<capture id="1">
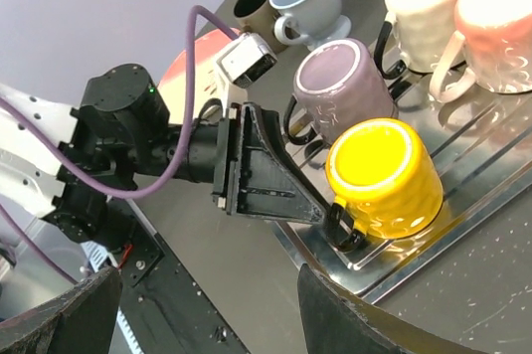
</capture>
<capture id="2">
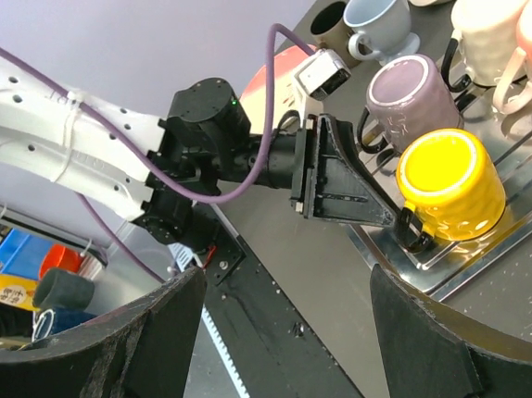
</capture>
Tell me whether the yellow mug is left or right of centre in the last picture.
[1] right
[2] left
1
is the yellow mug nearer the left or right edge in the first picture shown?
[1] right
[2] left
1
